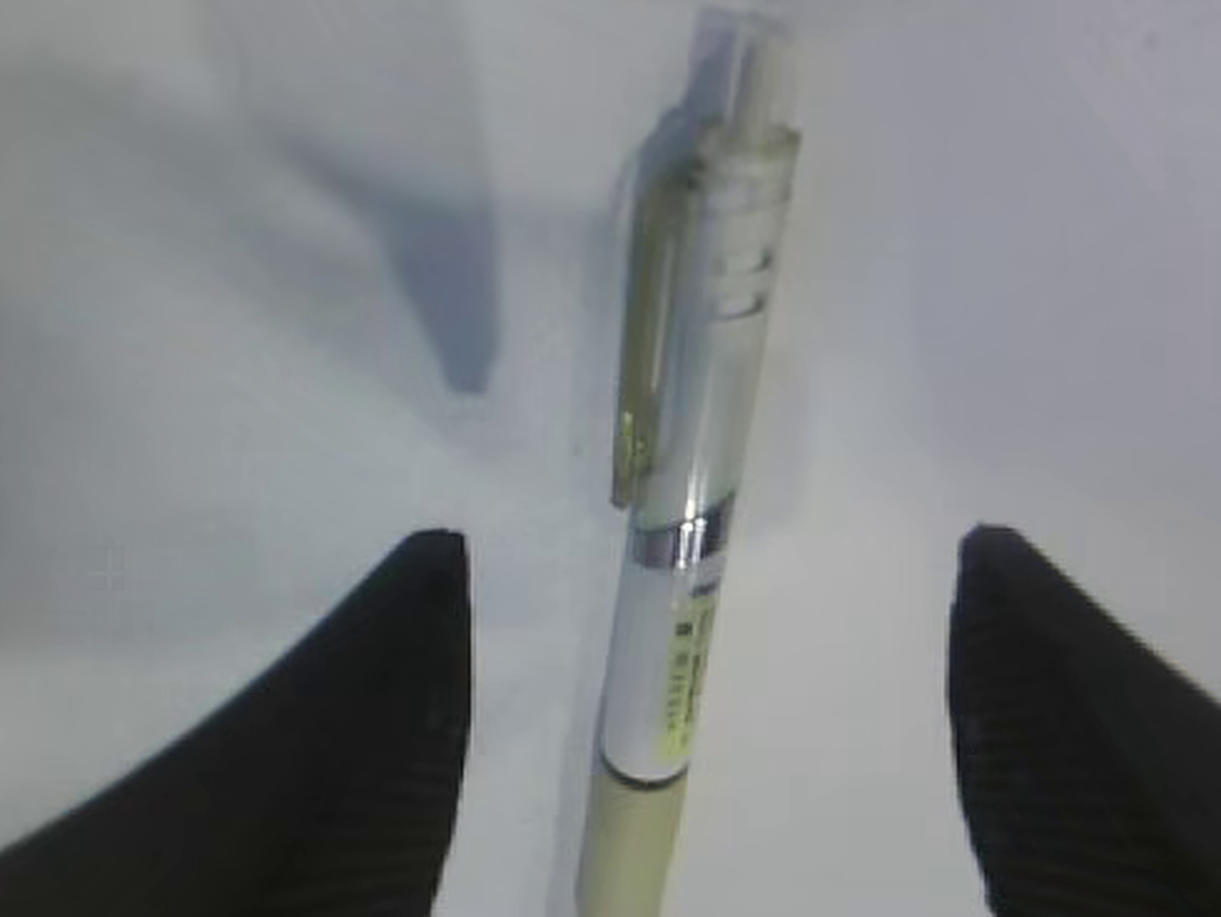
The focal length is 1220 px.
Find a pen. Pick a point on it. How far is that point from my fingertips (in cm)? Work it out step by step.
Where the fingertips would meet: pixel (712, 618), depth: about 12.0 cm
Pen: pixel (706, 223), depth: about 12.4 cm
Ahead = object depth - fingertip depth = 12.4 - 12.0 = 0.4 cm
Right of the fingertips: about 0.0 cm
Down from the fingertips: about -3.9 cm
Straight-line distance = sqrt(ahead^2 + right^2 + down^2) = sqrt(0.4^2 + 0.0^2 + (-3.9)^2) = 3.9 cm
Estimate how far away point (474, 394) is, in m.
0.141
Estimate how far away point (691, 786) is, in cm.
16.7
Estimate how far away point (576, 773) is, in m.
0.165
